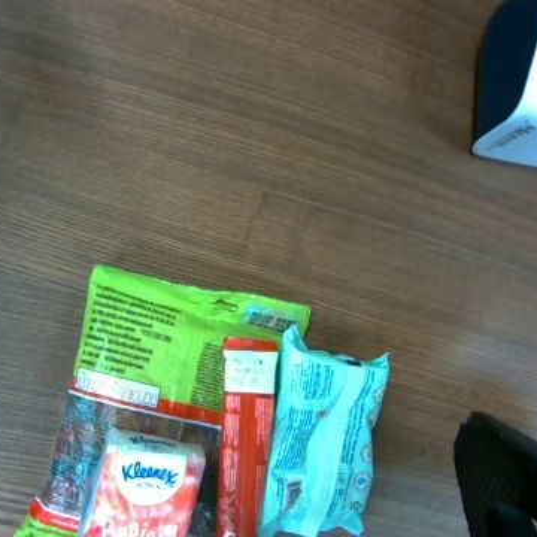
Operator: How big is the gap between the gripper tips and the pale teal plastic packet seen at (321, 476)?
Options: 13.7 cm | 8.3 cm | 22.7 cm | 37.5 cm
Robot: 22.7 cm
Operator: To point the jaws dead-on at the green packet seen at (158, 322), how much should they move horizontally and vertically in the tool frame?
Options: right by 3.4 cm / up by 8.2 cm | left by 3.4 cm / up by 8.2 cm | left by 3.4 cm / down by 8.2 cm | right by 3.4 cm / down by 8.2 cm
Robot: left by 3.4 cm / down by 8.2 cm
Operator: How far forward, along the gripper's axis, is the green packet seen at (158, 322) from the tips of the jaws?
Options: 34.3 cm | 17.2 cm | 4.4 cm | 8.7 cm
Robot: 17.2 cm
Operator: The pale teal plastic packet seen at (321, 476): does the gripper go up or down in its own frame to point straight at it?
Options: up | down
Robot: down
